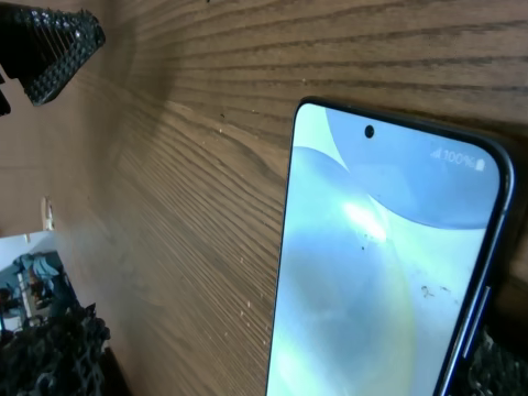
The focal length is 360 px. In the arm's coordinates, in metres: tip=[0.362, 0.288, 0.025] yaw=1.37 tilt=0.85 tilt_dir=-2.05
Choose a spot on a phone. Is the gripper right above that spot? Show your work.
Phone: pixel (380, 275)
Spot straight below the gripper: (337, 296)
Gap right in the picture ~ 0.015 m
Gap up in the picture ~ 0.012 m
Picture right, in the arm's axes = (cos(yaw), sin(yaw)) = (cos(1.37), sin(1.37)) = (0.199, 0.980)
Picture up, in the arm's axes = (-sin(yaw), cos(yaw)) = (-0.980, 0.199)
Move = gap right * picture right + gap up * picture up = 0.015 * (0.199, 0.980) + 0.012 * (-0.980, 0.199) = (-0.009, 0.017) m
New position = tip + move = (0.362, 0.288) + (-0.009, 0.017) = (0.353, 0.305) m
Length of the move = sqrt((-0.009)**2 + 0.017**2) = 0.019 m
Lined up (within 0.02 m)? 0.019 < 0.02, so yes
